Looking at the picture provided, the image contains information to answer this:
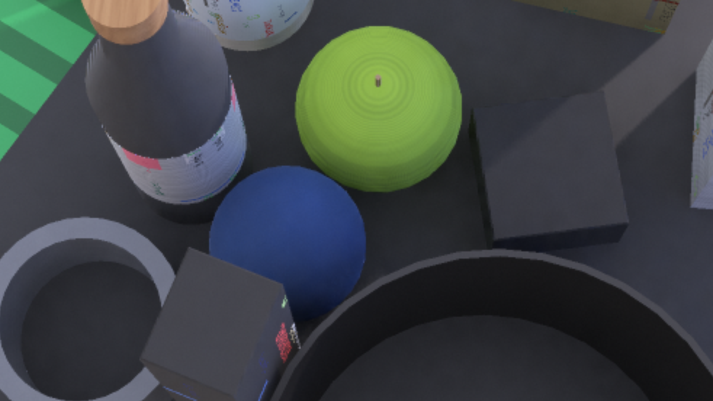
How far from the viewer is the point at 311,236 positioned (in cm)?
71.9

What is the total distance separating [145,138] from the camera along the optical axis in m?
0.659

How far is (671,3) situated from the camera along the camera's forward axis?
2.551ft

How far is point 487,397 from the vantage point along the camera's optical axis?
76.7 cm

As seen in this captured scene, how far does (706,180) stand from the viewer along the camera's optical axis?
2.470ft

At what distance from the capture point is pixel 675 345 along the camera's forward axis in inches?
26.55

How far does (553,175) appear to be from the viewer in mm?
759

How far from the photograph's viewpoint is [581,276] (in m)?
0.676

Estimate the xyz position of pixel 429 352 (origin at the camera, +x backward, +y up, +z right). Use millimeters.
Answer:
(-772, -72, 34)

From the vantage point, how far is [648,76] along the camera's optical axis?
811 mm
